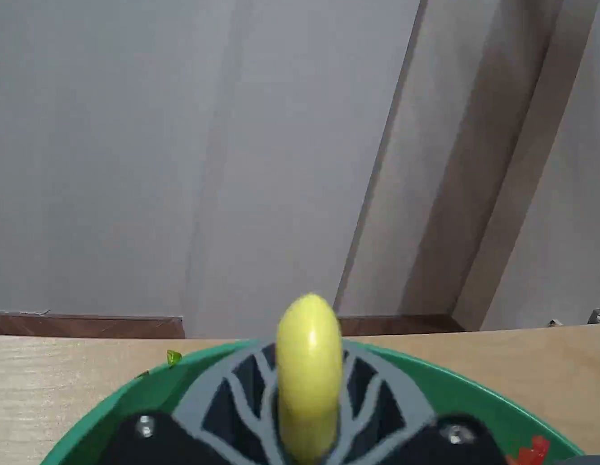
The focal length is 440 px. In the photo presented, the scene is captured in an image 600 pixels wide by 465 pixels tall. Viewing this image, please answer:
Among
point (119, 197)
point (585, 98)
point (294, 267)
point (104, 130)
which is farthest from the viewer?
point (585, 98)

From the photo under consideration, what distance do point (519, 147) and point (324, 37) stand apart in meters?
1.09

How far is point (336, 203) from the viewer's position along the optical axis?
56.52 inches

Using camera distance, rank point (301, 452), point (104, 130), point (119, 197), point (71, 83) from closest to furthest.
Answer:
point (301, 452) < point (71, 83) < point (104, 130) < point (119, 197)

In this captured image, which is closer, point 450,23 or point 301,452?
point 301,452

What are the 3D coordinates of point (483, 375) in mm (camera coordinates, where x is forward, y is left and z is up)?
(376, -162, -127)

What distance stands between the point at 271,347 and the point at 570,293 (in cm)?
244.8

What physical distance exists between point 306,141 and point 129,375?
109.8 cm

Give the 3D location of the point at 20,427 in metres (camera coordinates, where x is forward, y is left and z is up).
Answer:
(0.224, 0.154, -0.108)

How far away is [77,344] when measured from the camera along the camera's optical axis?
0.30 meters

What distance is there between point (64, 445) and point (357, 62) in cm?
128.1

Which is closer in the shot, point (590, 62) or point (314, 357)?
point (314, 357)

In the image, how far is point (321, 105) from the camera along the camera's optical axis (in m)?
1.27

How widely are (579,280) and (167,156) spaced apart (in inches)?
80.47

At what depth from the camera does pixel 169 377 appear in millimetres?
188

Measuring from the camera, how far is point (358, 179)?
1422 millimetres

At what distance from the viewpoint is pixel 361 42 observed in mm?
1234

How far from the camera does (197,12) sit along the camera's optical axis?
121.8 cm

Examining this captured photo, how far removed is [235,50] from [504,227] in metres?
1.35

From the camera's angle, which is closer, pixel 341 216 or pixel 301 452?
pixel 301 452

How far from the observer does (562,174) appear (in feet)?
5.72

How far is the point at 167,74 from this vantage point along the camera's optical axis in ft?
4.13

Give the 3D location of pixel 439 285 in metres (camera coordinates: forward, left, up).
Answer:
(2.023, -0.653, -0.252)
